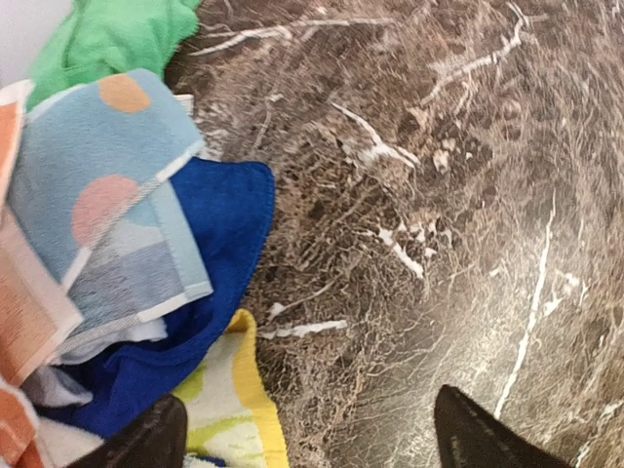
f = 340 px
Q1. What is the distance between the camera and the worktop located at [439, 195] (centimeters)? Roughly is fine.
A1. 20cm

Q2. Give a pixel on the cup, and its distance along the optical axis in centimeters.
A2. no cup in view

